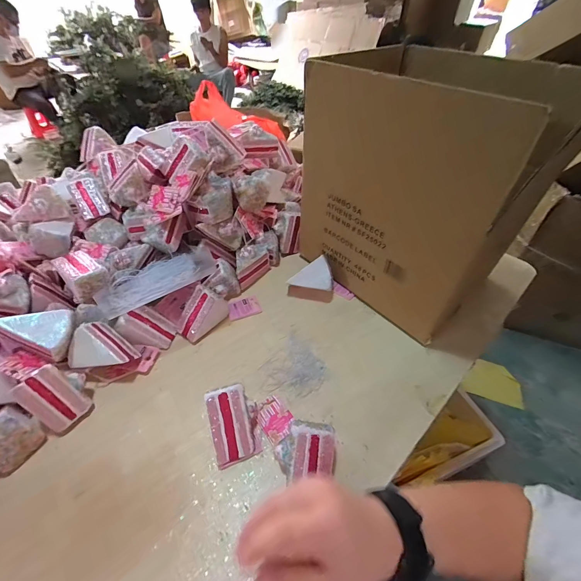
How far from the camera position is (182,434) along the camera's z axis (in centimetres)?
41.0

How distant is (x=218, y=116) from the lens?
131.1cm

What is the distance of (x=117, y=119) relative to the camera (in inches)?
90.99

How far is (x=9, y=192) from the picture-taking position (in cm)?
80.9

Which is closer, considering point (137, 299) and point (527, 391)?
point (137, 299)

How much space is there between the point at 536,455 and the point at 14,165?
10.663ft

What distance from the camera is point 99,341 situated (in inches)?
17.38

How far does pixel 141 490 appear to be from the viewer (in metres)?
0.370

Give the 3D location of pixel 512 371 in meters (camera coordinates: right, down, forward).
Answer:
(1.060, 0.389, 1.445)

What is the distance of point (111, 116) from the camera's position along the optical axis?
2.276m

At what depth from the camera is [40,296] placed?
49.9cm

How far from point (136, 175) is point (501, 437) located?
119.0 cm

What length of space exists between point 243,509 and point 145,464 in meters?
0.140

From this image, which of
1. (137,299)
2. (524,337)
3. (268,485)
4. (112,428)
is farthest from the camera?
(524,337)

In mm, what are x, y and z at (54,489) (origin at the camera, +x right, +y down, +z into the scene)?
(-290, 244, 371)

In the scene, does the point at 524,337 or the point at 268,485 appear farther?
the point at 524,337

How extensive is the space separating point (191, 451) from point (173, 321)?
0.225 m

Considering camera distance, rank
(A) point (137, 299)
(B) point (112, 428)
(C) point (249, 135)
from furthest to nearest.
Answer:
1. (C) point (249, 135)
2. (A) point (137, 299)
3. (B) point (112, 428)

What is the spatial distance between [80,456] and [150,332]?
0.185 m

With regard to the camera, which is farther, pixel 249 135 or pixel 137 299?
pixel 249 135

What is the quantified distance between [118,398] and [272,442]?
23.7 cm

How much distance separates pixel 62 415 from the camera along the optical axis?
400 millimetres

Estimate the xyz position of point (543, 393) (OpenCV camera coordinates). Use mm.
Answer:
(1128, 457, 1345)
